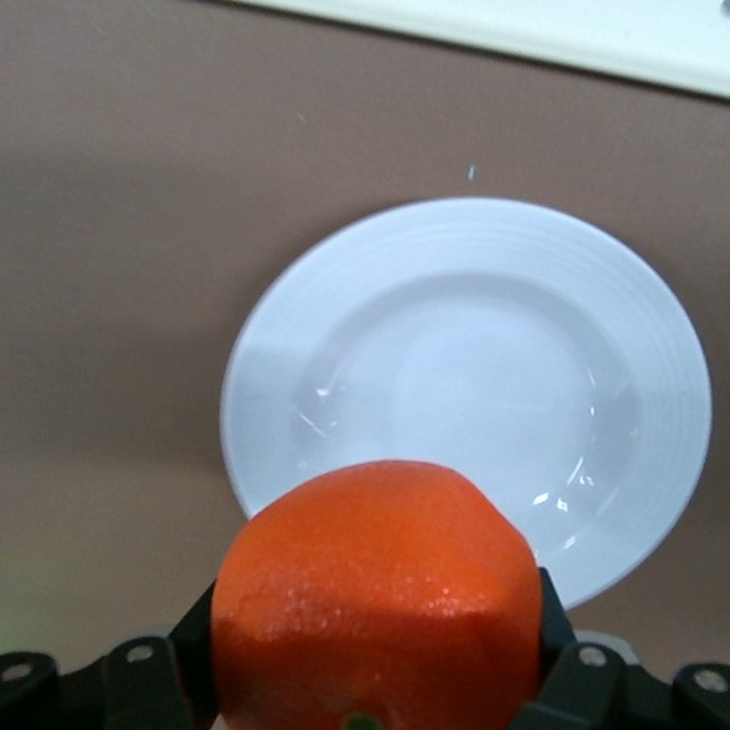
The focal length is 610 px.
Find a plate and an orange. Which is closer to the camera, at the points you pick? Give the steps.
Plate: pixel (487, 337), depth ≈ 28.0 cm
Orange: pixel (376, 607), depth ≈ 11.3 cm
Depths: 11.3 < 28.0
Closer to the camera: orange
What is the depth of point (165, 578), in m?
0.349
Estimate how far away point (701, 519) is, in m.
0.326
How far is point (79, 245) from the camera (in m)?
0.273
